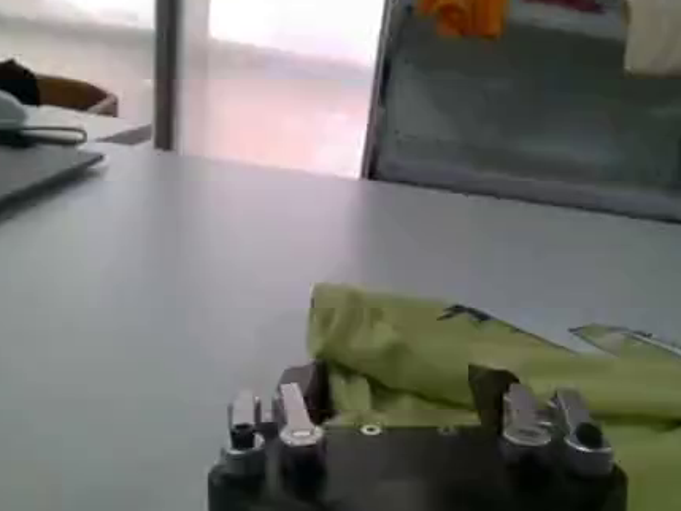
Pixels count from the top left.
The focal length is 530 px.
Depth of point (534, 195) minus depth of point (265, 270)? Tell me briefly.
32.6 inches.
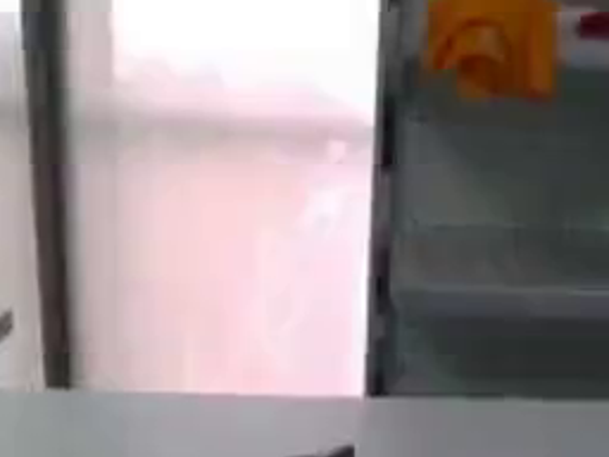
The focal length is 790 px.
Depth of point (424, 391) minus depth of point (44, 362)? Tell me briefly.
-13.5 inches.
